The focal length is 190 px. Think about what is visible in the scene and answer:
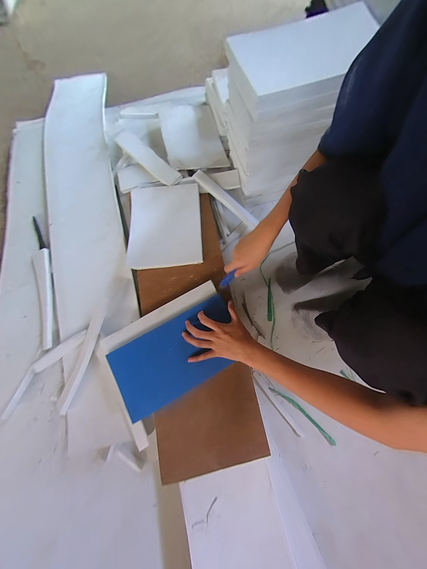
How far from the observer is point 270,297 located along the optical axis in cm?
53.5

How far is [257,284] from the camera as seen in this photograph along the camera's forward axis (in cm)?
54.1

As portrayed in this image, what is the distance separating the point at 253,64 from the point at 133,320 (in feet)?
2.122

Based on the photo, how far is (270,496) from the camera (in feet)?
1.355

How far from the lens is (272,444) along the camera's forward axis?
45.8 cm

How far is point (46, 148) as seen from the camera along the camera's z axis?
0.693m

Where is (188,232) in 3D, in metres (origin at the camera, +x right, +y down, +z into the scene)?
(-0.069, -0.142, 0.529)

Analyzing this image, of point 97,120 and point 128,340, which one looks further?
point 97,120

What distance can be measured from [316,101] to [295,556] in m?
0.895

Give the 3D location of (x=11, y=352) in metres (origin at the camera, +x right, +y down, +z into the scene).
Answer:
(-0.542, 0.184, 0.517)

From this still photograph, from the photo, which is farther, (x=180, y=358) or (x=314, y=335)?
(x=314, y=335)

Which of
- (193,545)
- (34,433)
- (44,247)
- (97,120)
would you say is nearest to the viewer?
(193,545)

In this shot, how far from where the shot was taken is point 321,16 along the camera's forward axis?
15.96 inches

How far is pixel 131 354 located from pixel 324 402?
1.185ft

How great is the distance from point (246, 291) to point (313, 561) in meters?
0.565

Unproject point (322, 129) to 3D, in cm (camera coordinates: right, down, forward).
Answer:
(24.1, -34.5, 42.7)

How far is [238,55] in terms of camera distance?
39.7 centimetres

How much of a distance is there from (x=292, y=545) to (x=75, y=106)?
58.31 inches

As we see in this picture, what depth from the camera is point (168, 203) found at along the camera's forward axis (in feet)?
1.712

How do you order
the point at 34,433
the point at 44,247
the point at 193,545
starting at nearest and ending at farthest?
the point at 193,545 → the point at 34,433 → the point at 44,247

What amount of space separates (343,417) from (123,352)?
0.400m

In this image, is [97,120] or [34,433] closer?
[34,433]

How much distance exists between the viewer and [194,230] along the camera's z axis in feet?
1.743
